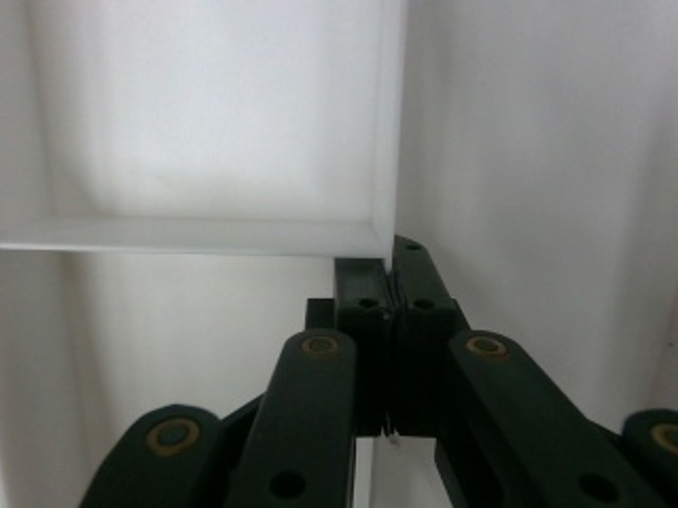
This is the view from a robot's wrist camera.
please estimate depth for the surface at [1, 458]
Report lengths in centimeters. 15
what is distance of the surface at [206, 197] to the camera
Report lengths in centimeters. 17
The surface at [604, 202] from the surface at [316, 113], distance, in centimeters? 11
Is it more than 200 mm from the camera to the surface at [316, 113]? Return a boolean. False
